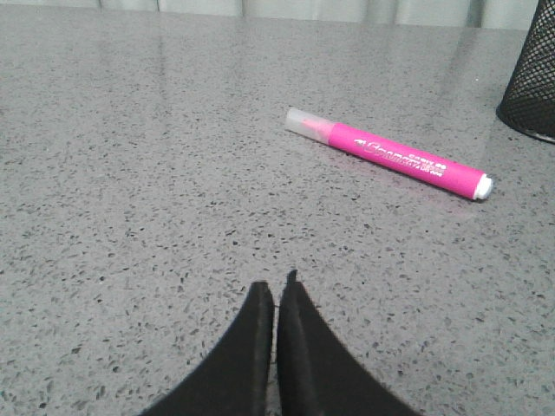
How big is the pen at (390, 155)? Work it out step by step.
True size ≈ 13.4 cm
Opposite edges: (286, 120), (491, 190)
Size in pixels = √((491 - 286)² + (190 - 120)²) = 217 px
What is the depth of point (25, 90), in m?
0.333
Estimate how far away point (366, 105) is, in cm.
34.1
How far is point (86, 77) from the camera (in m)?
0.361
